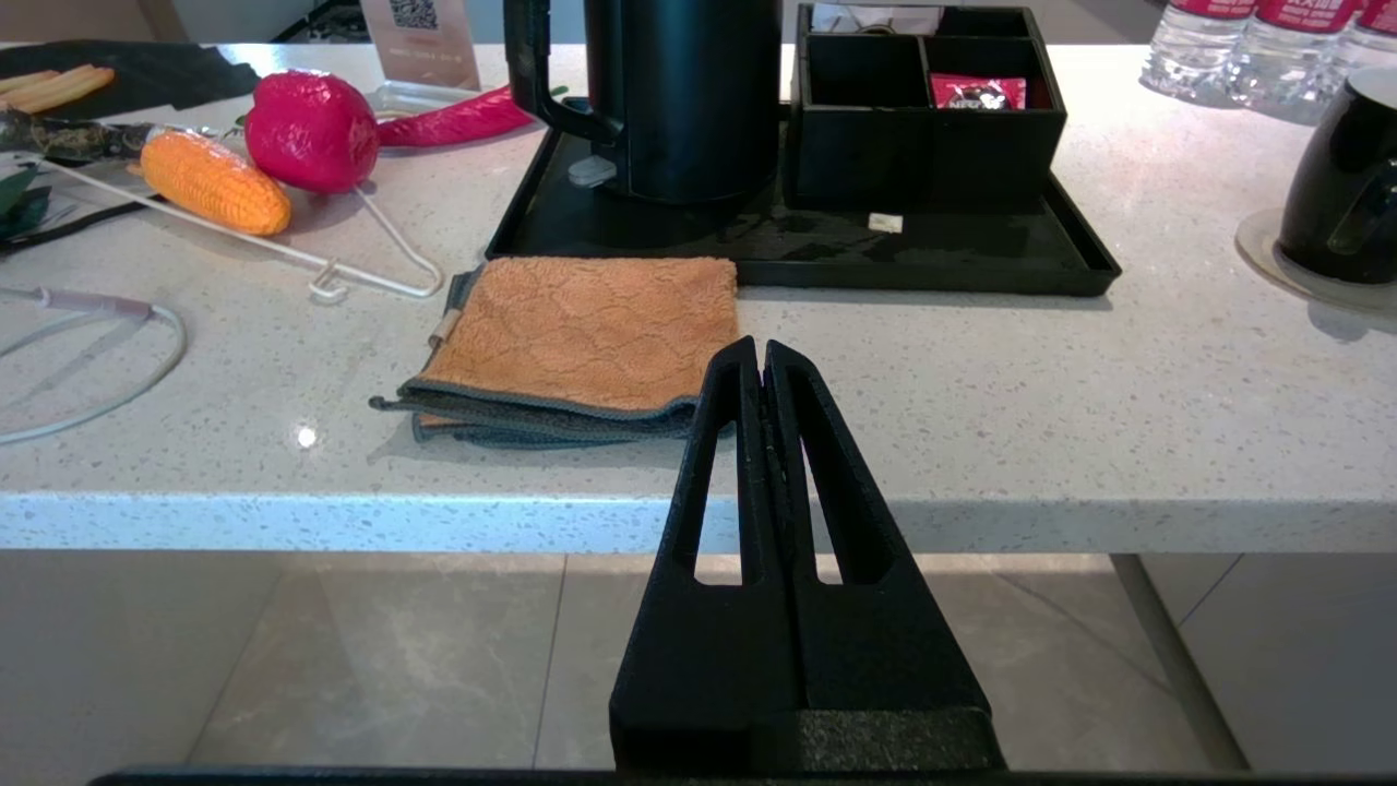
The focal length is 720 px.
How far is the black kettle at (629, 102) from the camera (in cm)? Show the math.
Physical span ≈ 16.7 cm
Opposite edges: (515, 102), (777, 102)
Apparent span = 777 - 515 = 262 px
Distance from the camera = focal length · physical span / apparent span = 720 · 16.7 / 262 = 45.9 cm
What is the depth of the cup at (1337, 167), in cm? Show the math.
Physical span ≈ 10.2 cm
Opposite edges: (1337, 95), (1337, 278)
Apparent span = 278 - 95 = 183 px
Distance from the camera = focal length · physical span / apparent span = 720 · 10.2 / 183 = 40.1 cm
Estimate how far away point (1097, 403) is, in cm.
34.1
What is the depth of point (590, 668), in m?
1.158
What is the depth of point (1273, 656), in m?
0.958
